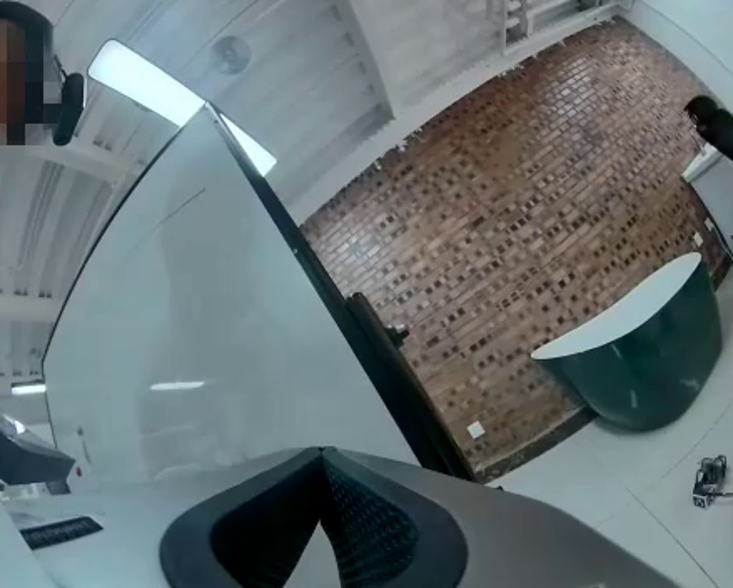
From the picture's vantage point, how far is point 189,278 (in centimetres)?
35.2

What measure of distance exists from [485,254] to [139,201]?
2004 mm

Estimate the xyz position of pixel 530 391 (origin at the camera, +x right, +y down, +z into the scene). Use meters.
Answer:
(1.226, 0.677, 1.657)

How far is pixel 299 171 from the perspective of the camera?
228.1 centimetres

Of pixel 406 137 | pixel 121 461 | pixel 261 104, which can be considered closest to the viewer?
pixel 121 461

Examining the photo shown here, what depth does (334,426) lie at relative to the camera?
261 mm

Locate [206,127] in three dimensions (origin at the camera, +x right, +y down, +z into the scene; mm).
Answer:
(-321, -366, 423)

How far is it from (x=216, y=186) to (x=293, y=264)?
229 millimetres

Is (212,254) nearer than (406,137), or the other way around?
(212,254)

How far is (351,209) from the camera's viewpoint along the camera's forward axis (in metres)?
2.18

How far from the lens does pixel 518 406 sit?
166.0 cm

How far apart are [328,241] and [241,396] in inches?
79.17

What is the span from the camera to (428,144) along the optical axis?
2079mm

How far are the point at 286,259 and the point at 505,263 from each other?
1890 millimetres

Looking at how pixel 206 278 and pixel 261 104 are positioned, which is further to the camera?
pixel 261 104

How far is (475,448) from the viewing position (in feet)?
5.53

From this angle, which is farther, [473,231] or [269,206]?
[473,231]

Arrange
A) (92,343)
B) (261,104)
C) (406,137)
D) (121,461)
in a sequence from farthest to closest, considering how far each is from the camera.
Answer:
(406,137) → (261,104) → (92,343) → (121,461)

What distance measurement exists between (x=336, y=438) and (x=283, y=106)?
2.25 meters

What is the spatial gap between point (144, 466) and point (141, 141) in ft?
6.33

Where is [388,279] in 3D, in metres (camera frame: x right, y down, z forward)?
(0.173, -0.113, 2.023)

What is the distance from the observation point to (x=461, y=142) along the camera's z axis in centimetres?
200.4

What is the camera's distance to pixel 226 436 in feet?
0.94
